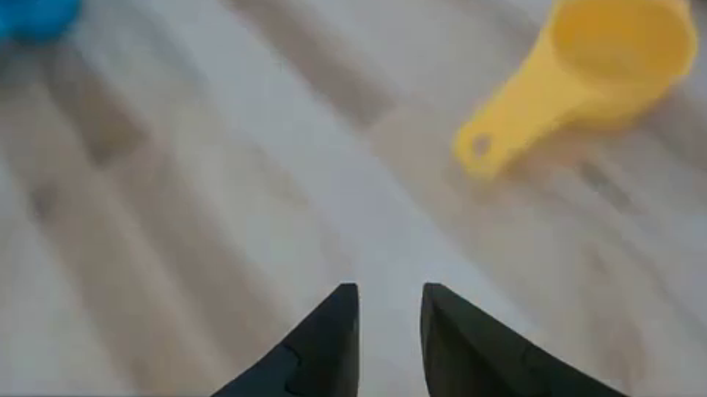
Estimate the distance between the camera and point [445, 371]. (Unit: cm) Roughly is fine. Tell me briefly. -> 9 centimeters or so.
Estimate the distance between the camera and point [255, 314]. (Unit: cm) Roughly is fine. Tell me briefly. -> 24 centimeters or so.
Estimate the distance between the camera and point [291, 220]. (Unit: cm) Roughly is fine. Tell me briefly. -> 26 centimeters or so.
